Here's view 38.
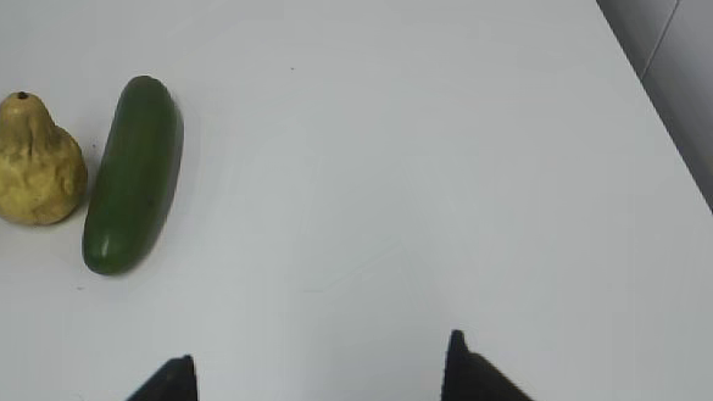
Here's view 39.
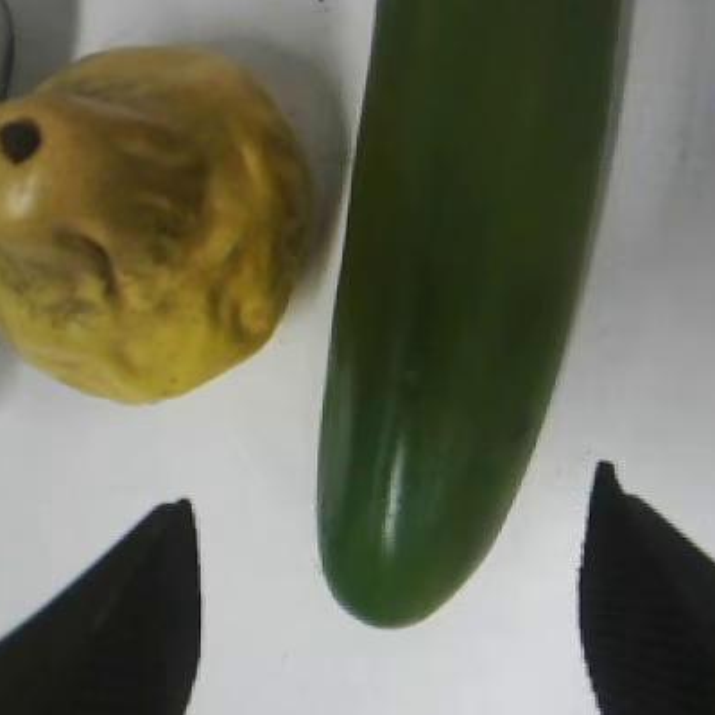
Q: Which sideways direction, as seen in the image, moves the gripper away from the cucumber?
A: Left.
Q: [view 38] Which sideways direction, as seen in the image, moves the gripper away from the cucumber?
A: Right.
